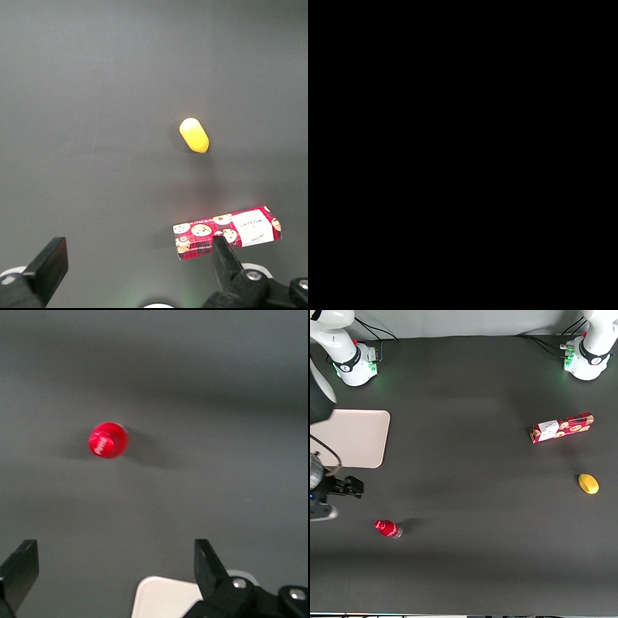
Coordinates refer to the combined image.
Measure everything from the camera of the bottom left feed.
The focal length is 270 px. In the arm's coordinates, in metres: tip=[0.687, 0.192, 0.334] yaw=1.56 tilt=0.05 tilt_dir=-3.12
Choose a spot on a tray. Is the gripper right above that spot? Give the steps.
Tray: pixel (165, 597)
Where the gripper would land: (126, 467)
Offset right in the image ≈ 0.071 m
Offset up in the image ≈ -0.252 m
Image right, in the arm's axes = (cos(yaw), sin(yaw)) = (cos(1.56), sin(1.56)) = (0.011, 1.000)
Image up, in the arm's axes = (-sin(yaw), cos(yaw)) = (-1.000, 0.011)
Move = offset right × image right + offset up × image up = 0.071 × (0.011, 1.000) + (-0.252) × (-1.000, 0.011) = (0.253, 0.068) m
Goal = tip + move = (0.687, 0.192) + (0.253, 0.068) = (0.940, 0.260) m
Distance to move = √(0.253² + 0.068²) = 0.262 m
Lined up (within 0.02 m)? 0.262 ≥ 0.02, so no
